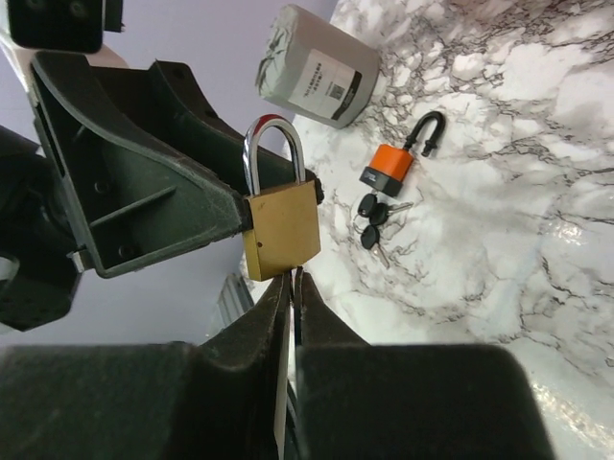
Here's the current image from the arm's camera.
A shout from the camera bounces off each object. Which of the brass padlock at (282, 240) or the small key at (369, 239) sends its echo back quicker? The brass padlock
Tapping the orange-and-black padlock at (385, 174) on its right side as the camera sees it: will that move the orange-and-black padlock at (385, 174) away from the brass padlock at (282, 240)? No
For a time-of-flight sensor at the lens, would the orange-and-black padlock at (385, 174) or the brass padlock at (282, 240) return its echo later? Answer the orange-and-black padlock at (385, 174) or the brass padlock at (282, 240). The orange-and-black padlock
If someone looked at this image through the back of the sheet, on which side of the orange-and-black padlock at (385, 174) would they see the brass padlock at (282, 240), left or right? Right
